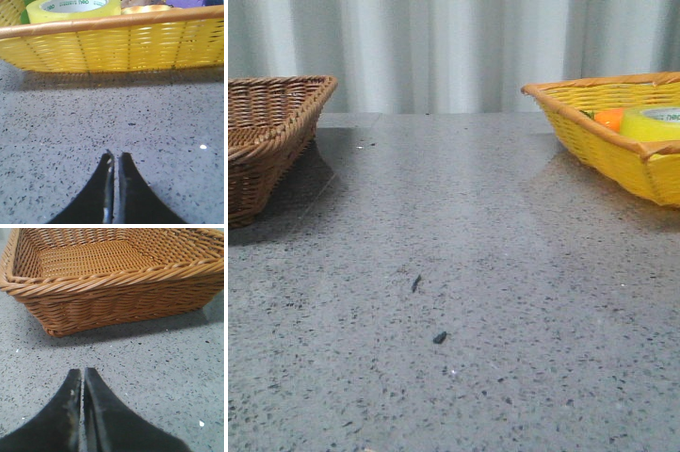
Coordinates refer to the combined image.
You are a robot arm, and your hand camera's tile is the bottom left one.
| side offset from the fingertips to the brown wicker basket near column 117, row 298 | Right 3.3 cm. |
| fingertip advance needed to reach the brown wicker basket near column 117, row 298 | 9.2 cm. |
